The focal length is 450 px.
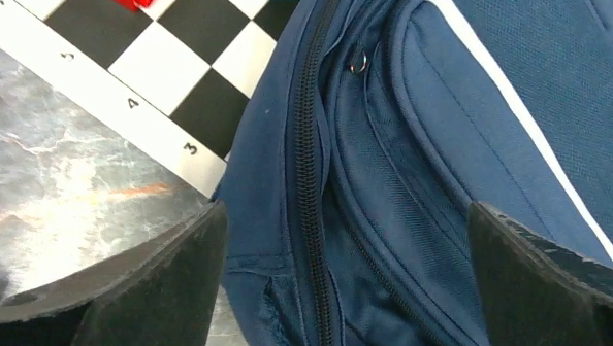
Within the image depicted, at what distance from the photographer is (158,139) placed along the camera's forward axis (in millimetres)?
244

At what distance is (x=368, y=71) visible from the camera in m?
0.18

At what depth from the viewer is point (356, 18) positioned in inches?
7.01

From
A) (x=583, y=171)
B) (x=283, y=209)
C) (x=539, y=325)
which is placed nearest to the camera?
(x=539, y=325)

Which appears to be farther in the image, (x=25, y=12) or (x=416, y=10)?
(x=25, y=12)

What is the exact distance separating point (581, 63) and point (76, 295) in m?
0.24

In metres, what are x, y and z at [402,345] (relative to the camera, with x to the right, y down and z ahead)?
(0.041, 0.074, 0.189)

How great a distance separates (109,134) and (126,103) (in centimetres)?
1.8

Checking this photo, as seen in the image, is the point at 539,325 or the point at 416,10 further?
the point at 416,10

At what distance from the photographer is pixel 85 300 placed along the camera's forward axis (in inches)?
3.02

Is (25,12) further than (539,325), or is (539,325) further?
(25,12)

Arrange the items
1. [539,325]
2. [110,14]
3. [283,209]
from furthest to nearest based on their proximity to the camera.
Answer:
[110,14]
[283,209]
[539,325]

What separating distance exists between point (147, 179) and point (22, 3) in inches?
4.04

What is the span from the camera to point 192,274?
11.4 cm

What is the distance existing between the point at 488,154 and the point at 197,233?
128 millimetres

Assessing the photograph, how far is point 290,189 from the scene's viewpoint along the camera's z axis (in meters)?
0.16

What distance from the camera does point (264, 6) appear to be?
0.26 meters

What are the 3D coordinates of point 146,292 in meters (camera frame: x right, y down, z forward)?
(-0.031, 0.023, 0.090)

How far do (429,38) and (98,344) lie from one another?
158 millimetres

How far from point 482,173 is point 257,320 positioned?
11.2 centimetres

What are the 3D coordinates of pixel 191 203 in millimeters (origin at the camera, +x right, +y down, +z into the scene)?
(-61, 16, 249)

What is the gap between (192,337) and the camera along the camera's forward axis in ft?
0.38

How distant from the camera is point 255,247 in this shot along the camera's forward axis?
0.17 m
